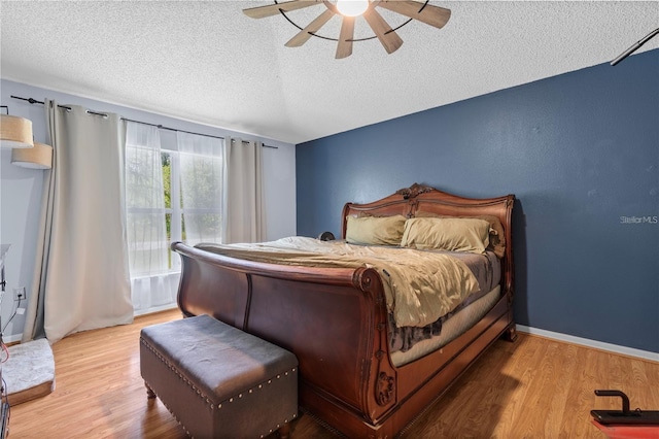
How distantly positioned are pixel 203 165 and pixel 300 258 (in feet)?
9.47

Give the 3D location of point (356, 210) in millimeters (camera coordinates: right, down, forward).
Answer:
(380, -122, 4043)

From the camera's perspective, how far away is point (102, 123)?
3014 mm

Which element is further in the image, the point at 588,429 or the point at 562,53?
the point at 562,53

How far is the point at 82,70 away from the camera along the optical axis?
251 centimetres

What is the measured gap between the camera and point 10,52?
2.24 metres

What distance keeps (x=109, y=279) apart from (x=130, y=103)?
1914 millimetres

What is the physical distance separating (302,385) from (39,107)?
3467 millimetres

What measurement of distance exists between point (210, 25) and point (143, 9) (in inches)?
15.5

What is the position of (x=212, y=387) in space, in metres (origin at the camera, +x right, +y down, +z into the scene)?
(-0.46, 0.66, 1.14)

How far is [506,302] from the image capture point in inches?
101

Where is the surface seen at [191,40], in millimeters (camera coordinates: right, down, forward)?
(-1022, -1319, 2143)

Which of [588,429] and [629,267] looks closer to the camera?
[588,429]

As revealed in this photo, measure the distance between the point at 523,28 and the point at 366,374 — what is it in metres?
2.44

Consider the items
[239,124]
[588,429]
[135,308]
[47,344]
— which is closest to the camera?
[588,429]

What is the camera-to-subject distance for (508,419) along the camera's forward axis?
1563 mm

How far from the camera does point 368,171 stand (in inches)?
159

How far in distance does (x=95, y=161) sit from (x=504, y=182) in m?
4.15

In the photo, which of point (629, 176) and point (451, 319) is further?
point (629, 176)

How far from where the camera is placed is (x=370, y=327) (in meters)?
1.18

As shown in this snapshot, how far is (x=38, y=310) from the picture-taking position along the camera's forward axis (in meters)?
2.67

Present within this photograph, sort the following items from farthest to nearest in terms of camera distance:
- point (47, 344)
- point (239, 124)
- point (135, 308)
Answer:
point (239, 124), point (135, 308), point (47, 344)

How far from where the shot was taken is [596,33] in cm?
204
